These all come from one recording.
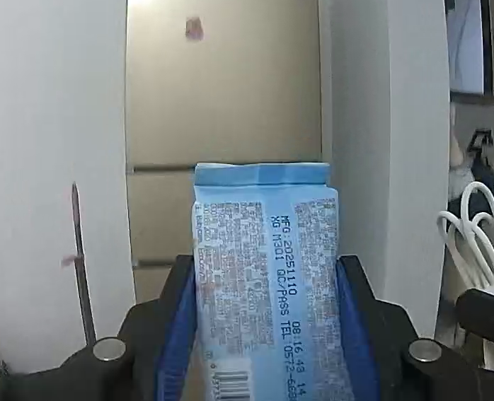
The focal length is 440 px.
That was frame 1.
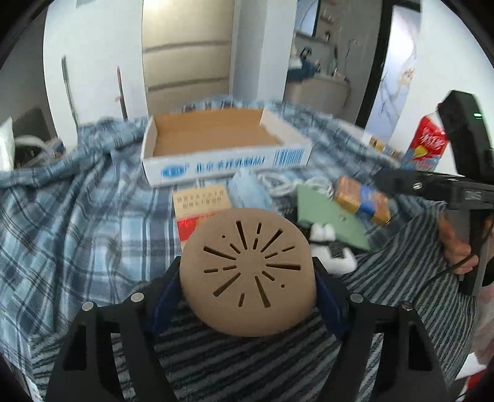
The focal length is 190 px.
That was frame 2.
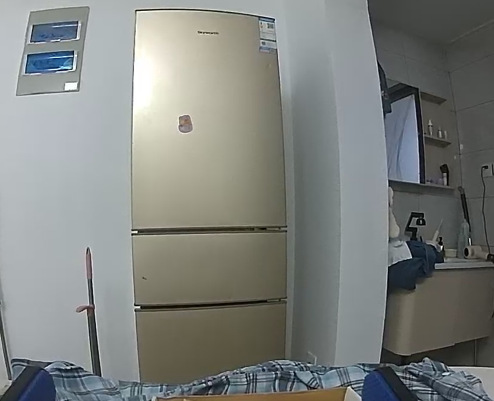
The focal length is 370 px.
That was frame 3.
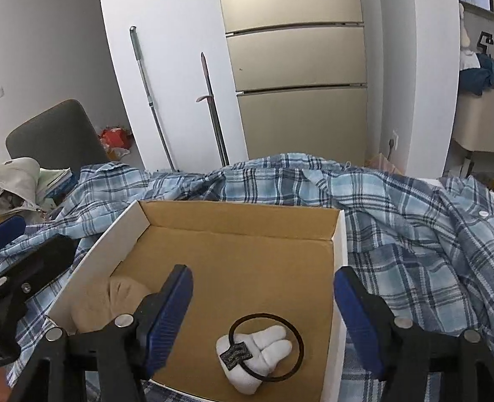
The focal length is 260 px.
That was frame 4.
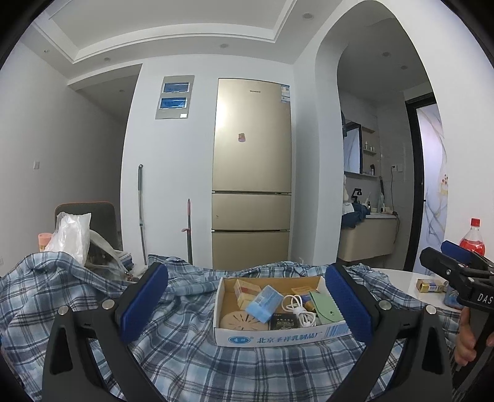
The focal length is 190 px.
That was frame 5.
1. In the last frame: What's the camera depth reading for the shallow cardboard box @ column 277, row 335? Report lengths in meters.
0.23 m
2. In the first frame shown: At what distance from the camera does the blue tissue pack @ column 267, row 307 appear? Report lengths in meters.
0.11 m
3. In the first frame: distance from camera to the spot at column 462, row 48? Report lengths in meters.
1.89 m
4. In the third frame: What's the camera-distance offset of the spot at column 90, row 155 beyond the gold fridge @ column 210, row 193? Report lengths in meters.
0.39 m
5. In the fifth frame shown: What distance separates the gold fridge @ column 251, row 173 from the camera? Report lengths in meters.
1.21 m
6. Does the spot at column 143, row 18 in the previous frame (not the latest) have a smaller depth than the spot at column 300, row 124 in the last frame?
yes
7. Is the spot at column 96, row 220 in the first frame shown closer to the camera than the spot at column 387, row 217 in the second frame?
no
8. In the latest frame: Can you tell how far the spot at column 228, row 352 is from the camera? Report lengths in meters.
0.22 m
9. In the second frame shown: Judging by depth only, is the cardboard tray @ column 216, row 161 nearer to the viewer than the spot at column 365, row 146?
yes
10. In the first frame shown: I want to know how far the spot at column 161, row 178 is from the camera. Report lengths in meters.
1.10 m
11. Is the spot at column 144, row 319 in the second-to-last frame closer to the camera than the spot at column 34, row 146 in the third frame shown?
yes
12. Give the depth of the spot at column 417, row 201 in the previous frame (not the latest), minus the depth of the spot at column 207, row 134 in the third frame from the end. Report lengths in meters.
-1.00 m
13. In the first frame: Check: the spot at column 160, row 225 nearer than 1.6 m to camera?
yes
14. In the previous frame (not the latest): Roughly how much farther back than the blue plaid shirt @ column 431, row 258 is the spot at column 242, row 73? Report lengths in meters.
0.73 m
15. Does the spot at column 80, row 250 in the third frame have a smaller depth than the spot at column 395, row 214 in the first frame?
no
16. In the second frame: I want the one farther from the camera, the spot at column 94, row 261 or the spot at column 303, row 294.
the spot at column 94, row 261
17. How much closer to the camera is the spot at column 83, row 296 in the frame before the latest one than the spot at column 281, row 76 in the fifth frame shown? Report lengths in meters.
1.48 m
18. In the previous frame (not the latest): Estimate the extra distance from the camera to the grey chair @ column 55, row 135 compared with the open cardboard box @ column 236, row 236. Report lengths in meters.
0.41 m
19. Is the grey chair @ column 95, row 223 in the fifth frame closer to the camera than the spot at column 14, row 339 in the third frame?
yes
